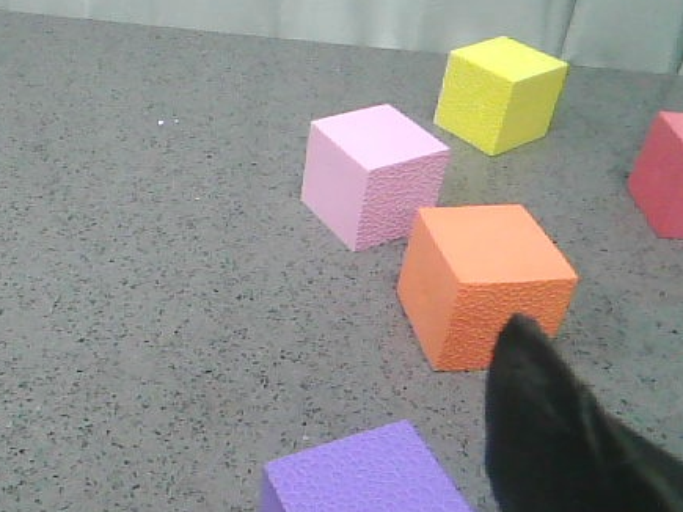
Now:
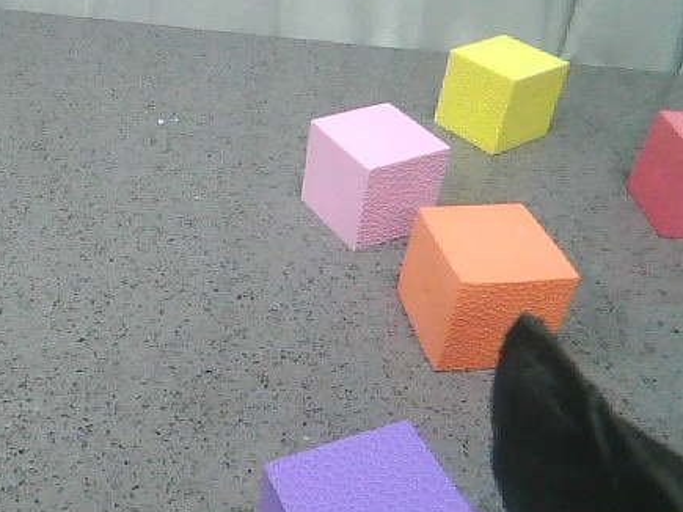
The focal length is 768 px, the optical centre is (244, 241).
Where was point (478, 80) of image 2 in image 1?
[477, 82]
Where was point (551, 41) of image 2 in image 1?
[551, 43]
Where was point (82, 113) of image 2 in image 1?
[82, 114]
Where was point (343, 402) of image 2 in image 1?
[342, 402]
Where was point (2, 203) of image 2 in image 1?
[2, 204]
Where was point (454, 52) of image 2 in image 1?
[453, 53]
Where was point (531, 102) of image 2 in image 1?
[530, 104]
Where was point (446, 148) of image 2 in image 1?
[445, 149]
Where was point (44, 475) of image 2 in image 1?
[45, 474]
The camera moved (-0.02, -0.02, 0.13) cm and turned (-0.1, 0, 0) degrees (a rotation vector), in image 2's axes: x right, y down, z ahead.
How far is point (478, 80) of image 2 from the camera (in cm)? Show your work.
Match in image 1: (477, 82)
Lens distortion: small
With the camera's turn undone = (477, 82) rotated by (0.1, 0, 0) degrees = (477, 81)
Disparity in x = 477 - 478 = -1 px, too small to triangulate
Depth by eye ~ 56.0 cm
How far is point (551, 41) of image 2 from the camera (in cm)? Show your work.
Match in image 1: (551, 43)
Lens distortion: small
With the camera's turn undone = (551, 43) rotated by (0.1, 0, 0) degrees = (551, 42)
Disparity in y = 42 - 41 = 1 px, too small to triangulate
Depth by eye ~ 70.6 cm
